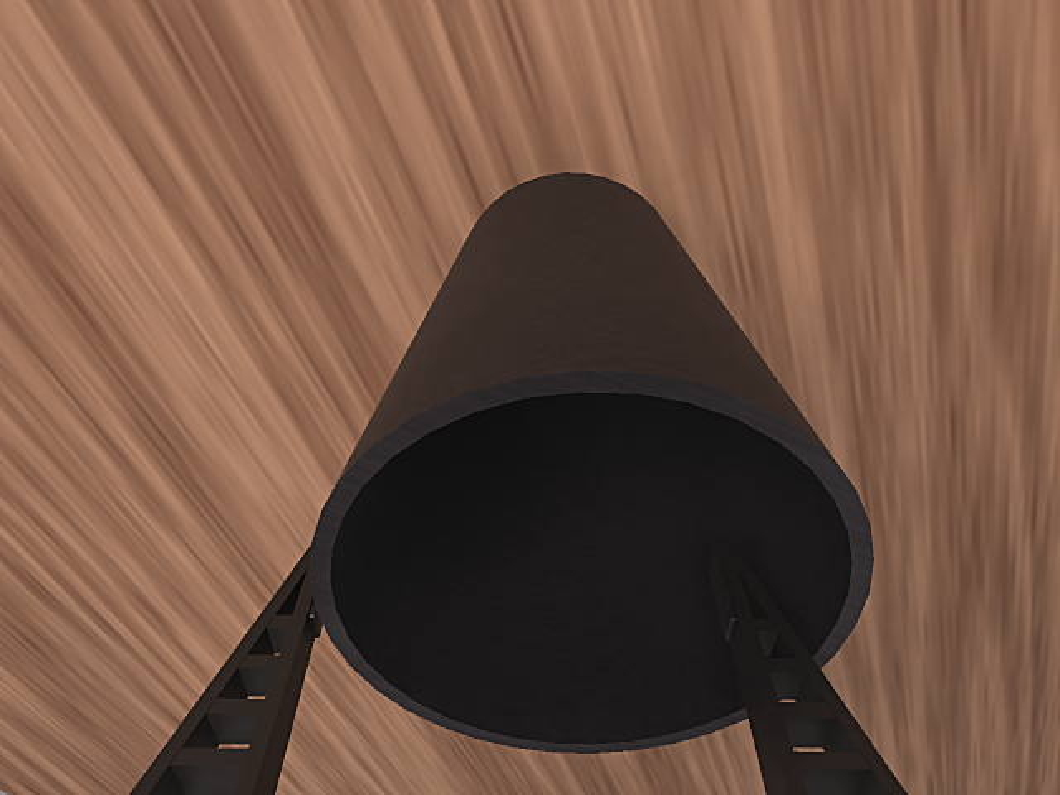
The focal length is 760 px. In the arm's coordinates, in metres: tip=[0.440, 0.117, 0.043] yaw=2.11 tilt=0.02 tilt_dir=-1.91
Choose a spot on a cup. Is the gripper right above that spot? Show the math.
Cup: pixel (578, 499)
Going straight down, the gripper lands at: (531, 313)
Gap right in the picture ≈ 0.012 m
Gap up in the picture ≈ -0.023 m
Picture right, in the arm's axes = (cos(yaw), sin(yaw)) = (cos(2.11), sin(2.11)) = (-0.513, 0.858)
Picture up, in the arm's axes = (-sin(yaw), cos(yaw)) = (-0.858, -0.513)
Move = gap right × picture right + gap up × picture up = 0.012 × (-0.513, 0.858) + (-0.023) × (-0.858, -0.513) = (0.014, 0.022) m
Target = tip + move = (0.440, 0.117) + (0.014, 0.022) = (0.454, 0.139) m
Length of the move = √(0.014² + 0.022²) = 0.026 m
Lined up (within 0.02 m)? 0.026 ≥ 0.02, so no
